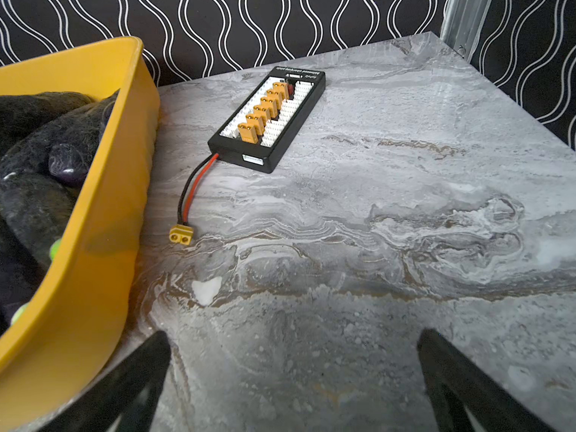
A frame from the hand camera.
Prompt: How far to the side of the end effector does the yellow plastic bin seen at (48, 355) lie? A rough figure will do.
Response: left by 4 inches

Prompt: Find: distance between gripper tips and the eggplant seen at (16, 115). A rough figure will do.
Response: approx. 13 inches

